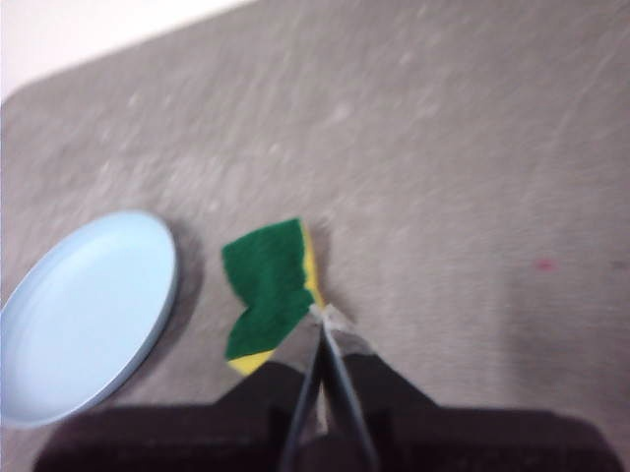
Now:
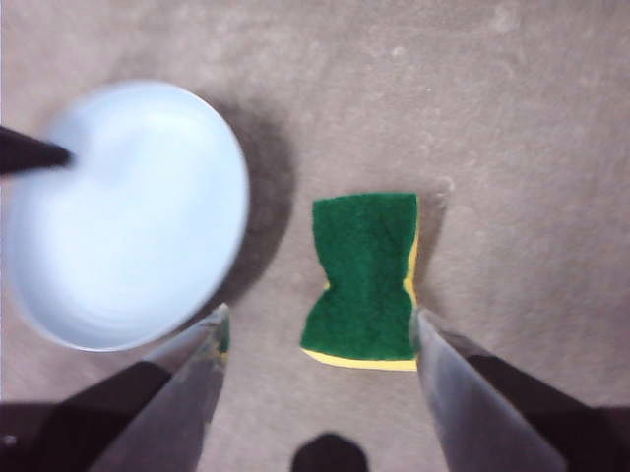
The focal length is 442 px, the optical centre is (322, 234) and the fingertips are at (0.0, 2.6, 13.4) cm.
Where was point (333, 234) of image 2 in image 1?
[240, 265]
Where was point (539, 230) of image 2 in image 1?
[399, 223]
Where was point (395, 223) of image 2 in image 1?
[287, 242]
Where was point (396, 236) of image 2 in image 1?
[290, 251]
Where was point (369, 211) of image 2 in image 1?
[265, 238]
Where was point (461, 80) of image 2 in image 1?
[321, 151]
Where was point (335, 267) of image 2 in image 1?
[248, 291]
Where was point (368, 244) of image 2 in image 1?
[268, 261]
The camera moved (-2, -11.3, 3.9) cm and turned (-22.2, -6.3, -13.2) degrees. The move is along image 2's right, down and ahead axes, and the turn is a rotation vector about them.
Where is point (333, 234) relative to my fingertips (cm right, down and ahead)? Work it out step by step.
In image 1: (240, 265)
Lens distortion: small
Without the rotation = (240, 265) rotated by (22.2, 6.3, 13.2) degrees = (302, 76)
Disparity in y = 76 − 234 = -158 px
Pixels from centre = 76 − 234 = -158 px
Depth = (focal length × move down − pixels from centre × move ahead) / disparity = (442 × (-11.3) − (-158) × 3.9) / (-158) = (-4994.6 − (-616.2)) / (-158) = -4378.4 / (-158) = 27.7 cm
Right of the camera = (x − centre x) × depth / focal length = (333 − 322) × 27.7 / 442 = 0.7 cm
Down from the camera = (y − centre y) × depth / focal length = (234 − 234) × 27.7 / 442 = 0.0 cm
From the fingertips = (right, down, depth) − fingertips = (0.7, 0.0, 27.7) − (0.0, 2.6, 13.4) = (0.7, -2.6, 14.3) cm
If I closed now, would that point be between the fingertips? no
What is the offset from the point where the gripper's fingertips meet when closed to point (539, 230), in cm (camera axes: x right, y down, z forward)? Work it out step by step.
In image 1: (399, 223)
Lens distortion: small
Without the rotation = (399, 223) rotated by (22.2, 6.3, 13.2) degrees = (481, 66)
Disparity in y = 66 − 230 = -164 px
Pixels from centre = 66 − 234 = -168 px
Depth = (focal length × move down − pixels from centre × move ahead) / disparity = (442 × (-11.3) − (-168) × 3.9) / (-164) = (-4994.6 − (-655.2)) / (-164) = -4339.4 / (-164) = 26.5 cm
Right of the camera = (x − centre x) × depth / focal length = (539 − 322) × 26.5 / 442 = 13.0 cm
Down from the camera = (y − centre y) × depth / focal length = (230 − 234) × 26.5 / 442 = -0.2 cm
From the fingertips = (right, down, depth) − fingertips = (13.0, -0.2, 26.5) − (0.0, 2.6, 13.4) = (13.0, -2.8, 13.1) cm
If I closed now, would that point be between the fingertips? no
